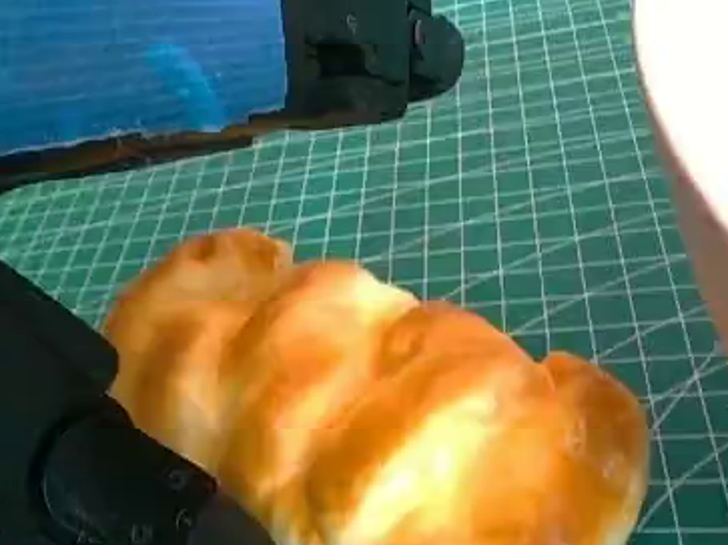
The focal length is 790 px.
closer one (the surface at column 506, row 189, the surface at column 241, row 97) = the surface at column 241, row 97
3D distance between the surface at column 167, row 213 and the surface at column 604, row 57 = 15.0 centimetres
the surface at column 616, row 85 ↔ the surface at column 151, row 221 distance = 15.3 centimetres
camera-to-surface at column 616, row 85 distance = 24.7 centimetres
which nearer the surface at column 644, row 177 or the surface at column 167, row 213 = the surface at column 644, row 177
range the surface at column 506, row 189 to the surface at column 644, row 177 = 3.6 centimetres
the surface at column 604, row 57 z distance from camera = 25.7 centimetres
the surface at column 151, row 221 distance from lens = 25.5 centimetres
